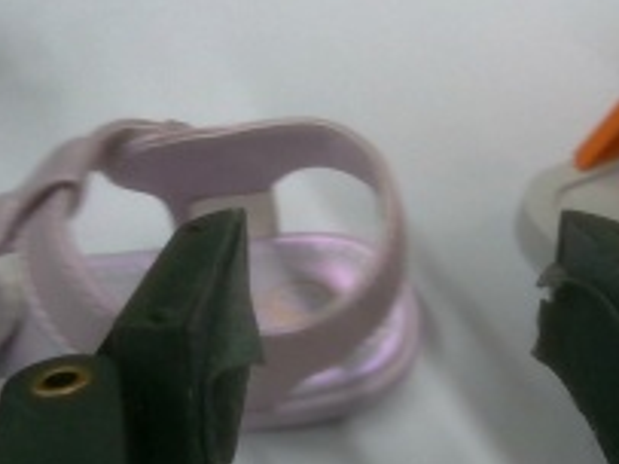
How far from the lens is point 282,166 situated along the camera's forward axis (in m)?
0.165

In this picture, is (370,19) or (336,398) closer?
(336,398)

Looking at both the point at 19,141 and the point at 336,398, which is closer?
the point at 336,398

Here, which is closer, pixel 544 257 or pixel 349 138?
pixel 349 138

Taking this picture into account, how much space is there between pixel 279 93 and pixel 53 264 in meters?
0.161

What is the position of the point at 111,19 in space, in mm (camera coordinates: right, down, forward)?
(-87, -93, 293)

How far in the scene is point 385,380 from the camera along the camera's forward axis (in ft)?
0.535

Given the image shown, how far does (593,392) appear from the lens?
0.086 metres

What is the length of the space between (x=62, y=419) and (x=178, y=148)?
3.62 inches

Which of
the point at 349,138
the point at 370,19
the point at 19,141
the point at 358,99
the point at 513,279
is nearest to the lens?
the point at 349,138

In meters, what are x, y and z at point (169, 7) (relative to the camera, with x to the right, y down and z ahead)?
(-0.063, -0.102, 0.302)

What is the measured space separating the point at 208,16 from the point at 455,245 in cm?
16.4

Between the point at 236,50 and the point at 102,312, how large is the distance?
20.6 cm

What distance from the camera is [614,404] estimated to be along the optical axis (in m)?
0.081

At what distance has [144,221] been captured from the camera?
0.210m

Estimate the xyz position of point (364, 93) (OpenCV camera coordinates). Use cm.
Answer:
(2.2, -5.5, 26.1)

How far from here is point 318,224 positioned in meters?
0.211

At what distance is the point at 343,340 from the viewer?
128 mm

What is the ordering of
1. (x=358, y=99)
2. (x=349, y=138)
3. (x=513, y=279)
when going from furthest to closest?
1. (x=358, y=99)
2. (x=513, y=279)
3. (x=349, y=138)

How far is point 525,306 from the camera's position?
19.0cm

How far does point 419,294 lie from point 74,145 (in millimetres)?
107

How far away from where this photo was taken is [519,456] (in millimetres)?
159
